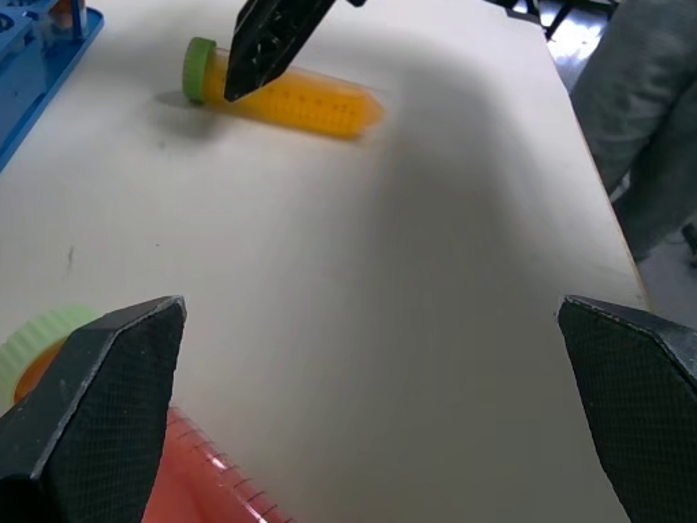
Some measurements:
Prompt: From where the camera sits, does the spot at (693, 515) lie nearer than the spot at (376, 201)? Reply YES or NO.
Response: YES

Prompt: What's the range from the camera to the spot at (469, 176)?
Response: 12.6 in

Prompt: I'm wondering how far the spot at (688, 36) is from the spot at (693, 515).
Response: 37.0 in

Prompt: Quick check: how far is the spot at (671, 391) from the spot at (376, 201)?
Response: 8.5 in

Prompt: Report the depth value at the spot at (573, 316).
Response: 3.9 in

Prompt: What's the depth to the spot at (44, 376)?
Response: 2.6 in

